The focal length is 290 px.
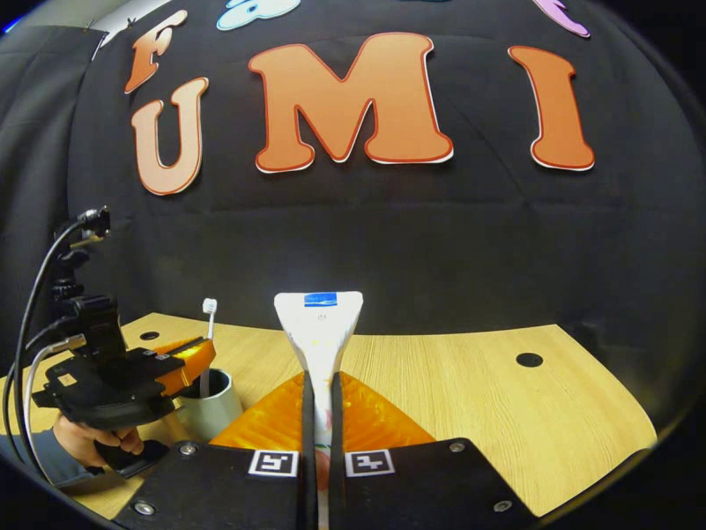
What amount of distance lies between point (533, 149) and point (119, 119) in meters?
1.01

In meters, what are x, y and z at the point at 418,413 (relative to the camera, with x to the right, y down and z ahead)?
(0.094, 0.227, 0.328)

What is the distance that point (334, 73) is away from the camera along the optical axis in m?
0.39

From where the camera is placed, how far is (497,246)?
0.46m

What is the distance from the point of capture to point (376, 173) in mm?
450

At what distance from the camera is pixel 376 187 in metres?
0.46

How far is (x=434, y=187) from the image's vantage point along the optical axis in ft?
1.45

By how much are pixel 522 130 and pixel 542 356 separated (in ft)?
1.46

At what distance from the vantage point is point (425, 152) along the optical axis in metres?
0.42

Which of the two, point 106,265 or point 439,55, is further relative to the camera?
point 106,265

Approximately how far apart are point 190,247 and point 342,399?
608 mm

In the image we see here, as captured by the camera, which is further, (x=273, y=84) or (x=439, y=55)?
(x=273, y=84)

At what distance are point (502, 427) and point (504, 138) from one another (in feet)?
1.60

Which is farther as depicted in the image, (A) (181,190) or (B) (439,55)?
(A) (181,190)

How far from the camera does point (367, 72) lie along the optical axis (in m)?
0.38

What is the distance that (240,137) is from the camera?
46.5 cm

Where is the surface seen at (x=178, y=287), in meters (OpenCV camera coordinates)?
(-0.449, 0.070, 0.630)

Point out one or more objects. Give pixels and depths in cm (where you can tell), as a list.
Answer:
- toothbrush (211, 308)
- toothpaste (320, 342): 14.2 cm
- cup (210, 405): 23.4 cm
